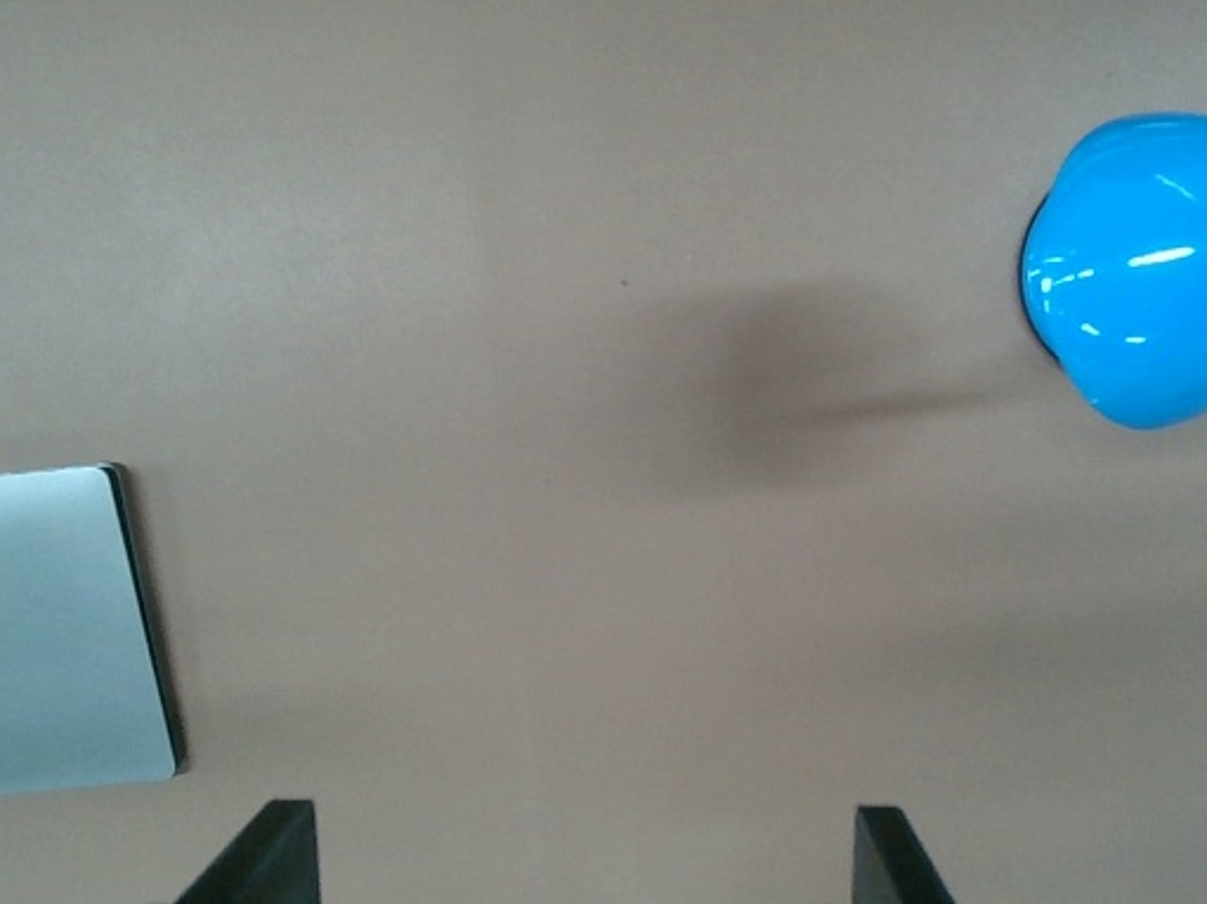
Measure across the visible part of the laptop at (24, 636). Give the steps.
Real size: about 20.9 cm
Endpoints: (10, 475), (38, 788)
Size in pixels = sqrt((38 - 10)^2 + (788 - 475)^2) = 314 px
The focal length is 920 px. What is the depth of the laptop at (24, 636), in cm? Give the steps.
Distance = focal length * real size / size in pixels = 920 * 20.9 / 314 = 61.2 cm
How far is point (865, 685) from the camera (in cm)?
59.6
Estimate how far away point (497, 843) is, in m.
0.616
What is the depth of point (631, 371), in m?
0.562
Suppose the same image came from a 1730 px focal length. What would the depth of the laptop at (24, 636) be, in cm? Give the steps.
Distance = focal length * real size / size in pixels = 1730 * 20.9 / 314 = 115.1 cm
